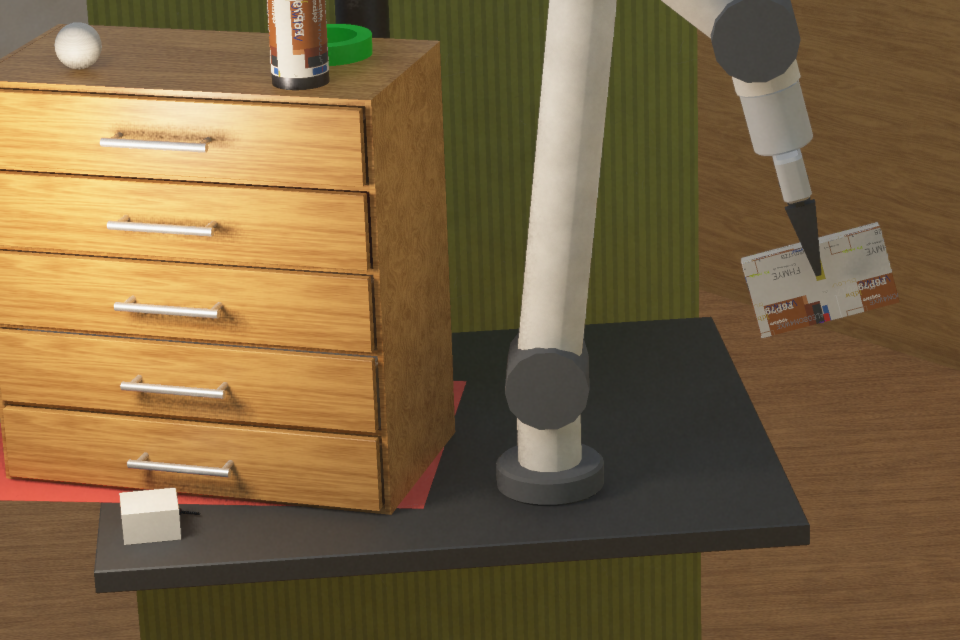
1. distance from the ball at (78, 45) to point (273, 498)?
0.60m
2. what is distance of point (349, 41) to the camera
3.42m
3. Determine whether point (861, 518) is located at a distance greater than 2.5m from the camera. (yes/no)
yes
4. Could you check if the box at (825, 294) is closer to the camera than 8.4m? (yes/no)
yes
5. Is the camera more than 2m away from the ball at (78, 45)? (yes/no)
yes
6. Of the two, point (273, 498) and point (709, 57), which is closest to the camera?
point (273, 498)
7. Tell me how far it is between the box at (825, 294) and point (709, 57).
3.20m
8. Which has more distance from the camera: point (455, 279) or point (370, 523)?
point (455, 279)
